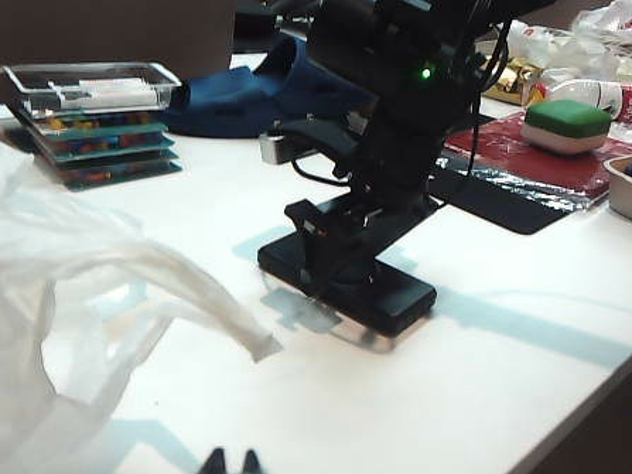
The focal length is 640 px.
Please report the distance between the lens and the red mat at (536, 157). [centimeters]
~87.3 centimeters
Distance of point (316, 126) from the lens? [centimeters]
~50.7 centimeters
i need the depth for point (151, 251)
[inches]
~10.2 inches
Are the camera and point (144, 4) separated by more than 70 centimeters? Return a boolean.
true
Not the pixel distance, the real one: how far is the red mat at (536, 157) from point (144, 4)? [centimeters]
~56.1 centimeters
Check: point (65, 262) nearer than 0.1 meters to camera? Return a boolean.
false
